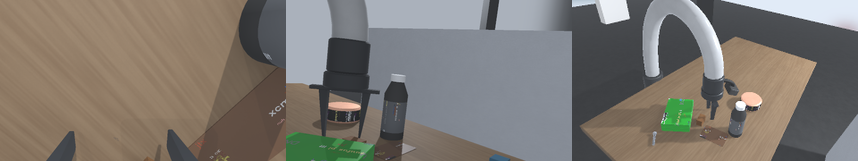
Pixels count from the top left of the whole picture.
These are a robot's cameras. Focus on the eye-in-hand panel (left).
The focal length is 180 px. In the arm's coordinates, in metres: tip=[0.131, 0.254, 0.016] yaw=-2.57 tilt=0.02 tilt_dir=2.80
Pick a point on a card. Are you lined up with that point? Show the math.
Card: pixel (250, 131)
Going straight down, the gripper lands at: (120, 130)
Gap right in the image ≈ 0.087 m
Gap up in the image ≈ -0.003 m
Image right, in the arm's axes = (cos(yaw), sin(yaw)) = (cos(-2.57), sin(-2.57)) = (-0.841, -0.541)
Image up, in the arm's axes = (-sin(yaw), cos(yaw)) = (0.541, -0.841)
Move = gap right × image right + gap up × image up = 0.087 × (-0.841, -0.541) + (-0.003) × (0.541, -0.841) = (-0.075, -0.045) m
Target = tip + move = (0.131, 0.254) + (-0.075, -0.045) = (0.056, 0.209) m
Length of the move = √((-0.075)² + (-0.045)²) = 0.087 m
Lined up (within 0.02 m)? 0.087 ≥ 0.02, so no
